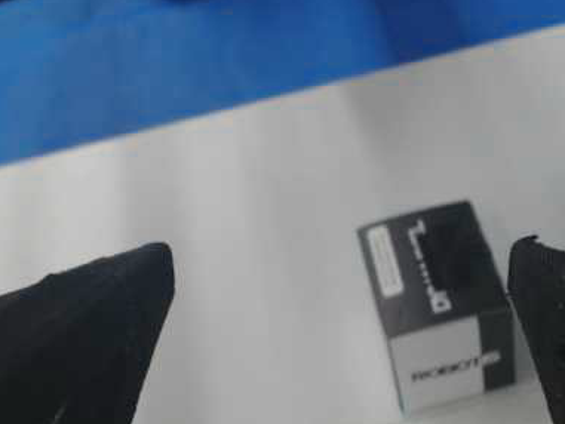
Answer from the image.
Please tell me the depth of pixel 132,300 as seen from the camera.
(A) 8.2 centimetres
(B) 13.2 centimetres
(B) 13.2 centimetres

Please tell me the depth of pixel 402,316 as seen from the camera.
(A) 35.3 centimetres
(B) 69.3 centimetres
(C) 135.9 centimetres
(A) 35.3 centimetres

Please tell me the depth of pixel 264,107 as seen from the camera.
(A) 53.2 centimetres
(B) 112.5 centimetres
(A) 53.2 centimetres

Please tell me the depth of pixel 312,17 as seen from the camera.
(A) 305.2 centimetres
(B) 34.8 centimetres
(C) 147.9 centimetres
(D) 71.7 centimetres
(D) 71.7 centimetres

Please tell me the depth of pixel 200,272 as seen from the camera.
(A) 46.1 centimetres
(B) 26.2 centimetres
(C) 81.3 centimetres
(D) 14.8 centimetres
(A) 46.1 centimetres

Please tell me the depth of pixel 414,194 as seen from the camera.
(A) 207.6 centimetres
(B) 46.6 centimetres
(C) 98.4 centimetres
(B) 46.6 centimetres

